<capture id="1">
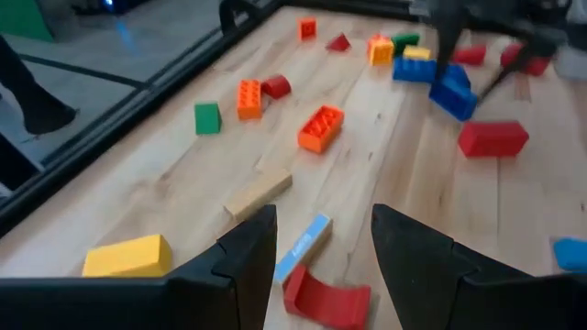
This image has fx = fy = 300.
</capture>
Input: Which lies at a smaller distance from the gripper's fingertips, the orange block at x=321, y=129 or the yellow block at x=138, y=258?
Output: yellow block
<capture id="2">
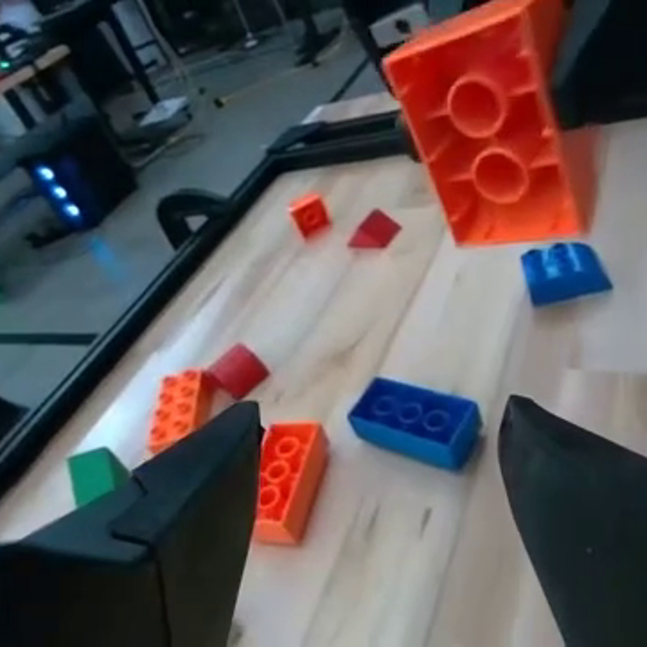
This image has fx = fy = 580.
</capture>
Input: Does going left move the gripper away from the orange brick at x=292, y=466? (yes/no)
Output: No.
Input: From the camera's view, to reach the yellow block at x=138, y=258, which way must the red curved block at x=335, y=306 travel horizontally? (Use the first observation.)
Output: left
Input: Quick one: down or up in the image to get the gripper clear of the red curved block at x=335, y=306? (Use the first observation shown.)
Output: up
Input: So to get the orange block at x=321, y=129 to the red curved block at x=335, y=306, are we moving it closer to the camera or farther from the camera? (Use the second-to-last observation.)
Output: closer
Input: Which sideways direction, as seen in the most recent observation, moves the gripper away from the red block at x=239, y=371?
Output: right
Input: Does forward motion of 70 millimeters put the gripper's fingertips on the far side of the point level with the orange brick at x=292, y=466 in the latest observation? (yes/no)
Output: No.
